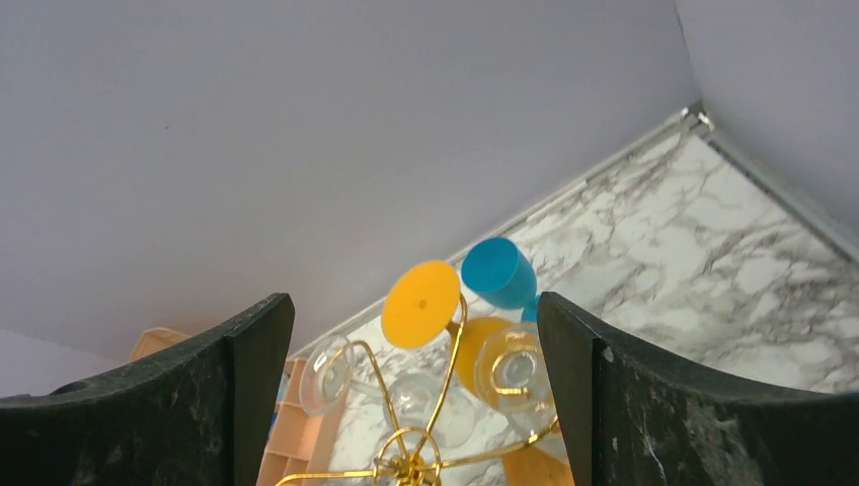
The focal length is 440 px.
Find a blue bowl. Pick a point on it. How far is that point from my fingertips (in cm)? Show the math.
Where the fingertips would meet: pixel (416, 301), depth: about 14.9 cm
Blue bowl: pixel (499, 277), depth: about 57.9 cm
Ahead = object depth - fingertip depth = 57.9 - 14.9 = 43.0 cm
Right of the fingertips: about 9.4 cm
Down from the fingertips: about 2.4 cm
Straight-line distance = sqrt(ahead^2 + right^2 + down^2) = sqrt(43.0^2 + 9.4^2 + 2.4^2) = 44.1 cm
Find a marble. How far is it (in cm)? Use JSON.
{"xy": [667, 245], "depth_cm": 60.8}
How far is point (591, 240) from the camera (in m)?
0.688
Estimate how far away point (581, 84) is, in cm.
65.7
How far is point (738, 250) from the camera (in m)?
0.548
